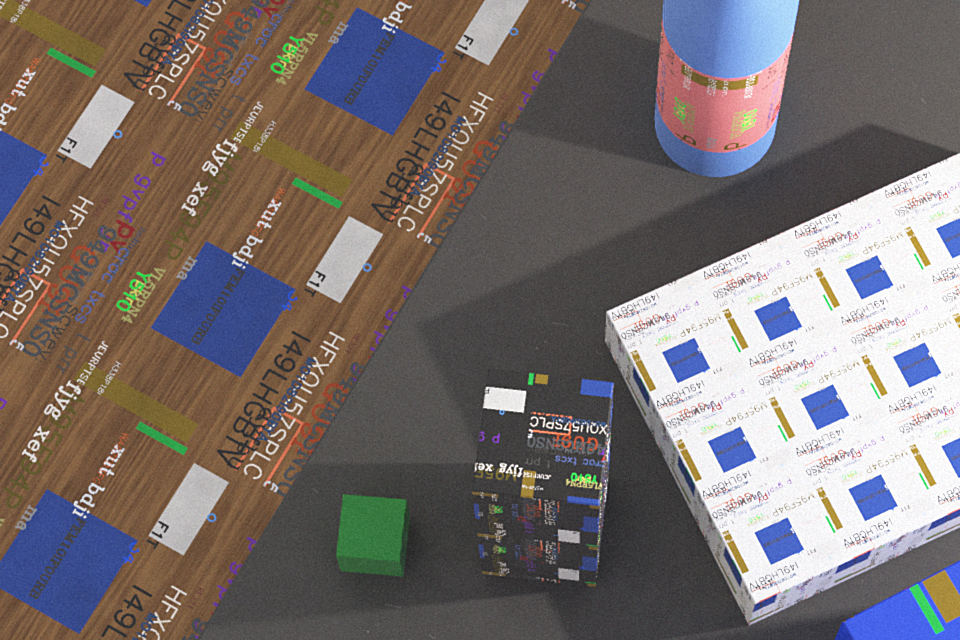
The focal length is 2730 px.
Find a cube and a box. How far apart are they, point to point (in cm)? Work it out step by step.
Cube: pixel (373, 535), depth: about 159.3 cm
Box: pixel (542, 476), depth: about 144.8 cm
Offset across the image: about 10.5 cm
Depth offset = 159.3 - 144.8 = 14.5 cm
Distance = sqrt(offset across the image^2 + depth offset^2) = sqrt(10.5^2 + 14.5^2) = 17.9 cm
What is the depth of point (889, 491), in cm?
157.2
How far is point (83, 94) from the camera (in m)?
2.456
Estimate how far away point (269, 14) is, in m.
2.477
